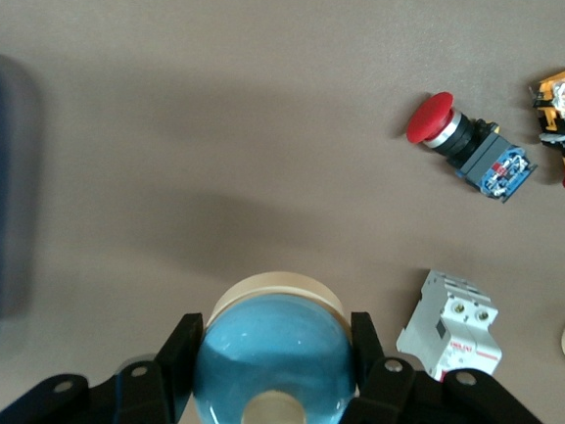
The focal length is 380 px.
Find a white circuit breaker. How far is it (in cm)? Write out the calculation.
Pixel: (447, 335)
Endpoints: (413, 312), (500, 353)
Span in the image = sqrt((500 - 413)^2 + (353 - 312)^2) = 96 px
Actual span ≈ 6.4 cm
Distance from the camera = focal length * actual span / span in the image = 380 * 6.4 / 96 = 25.3 cm
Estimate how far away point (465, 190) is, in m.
0.28
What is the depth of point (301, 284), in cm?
14.5
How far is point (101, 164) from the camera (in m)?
0.28
